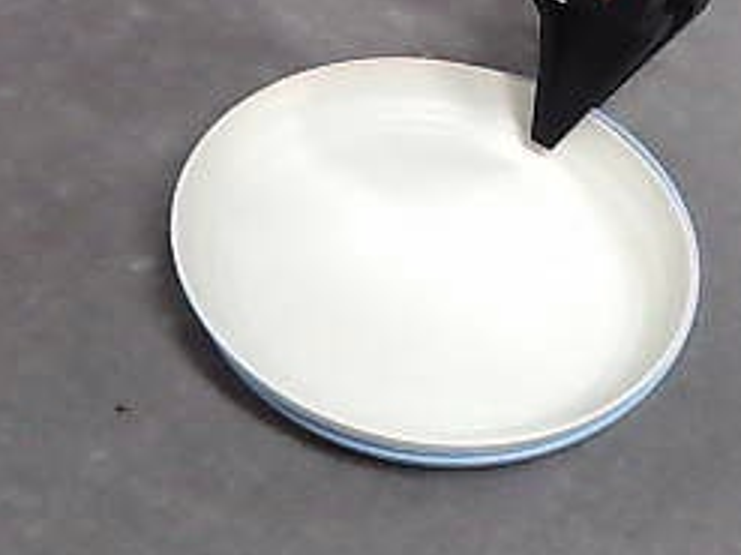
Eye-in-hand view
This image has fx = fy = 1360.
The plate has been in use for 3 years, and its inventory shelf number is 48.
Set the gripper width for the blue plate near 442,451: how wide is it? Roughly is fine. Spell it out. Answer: Twenty centimetres.
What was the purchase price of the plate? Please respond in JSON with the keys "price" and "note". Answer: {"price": null, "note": "The price of the plate cannot be determined from the photo."}
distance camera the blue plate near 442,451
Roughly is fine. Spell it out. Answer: Forty-nine centimetres.
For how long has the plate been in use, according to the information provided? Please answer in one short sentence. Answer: The plate has been in use for 3 years.
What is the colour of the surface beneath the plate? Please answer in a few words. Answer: Mottled grey.
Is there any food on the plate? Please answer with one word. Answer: No
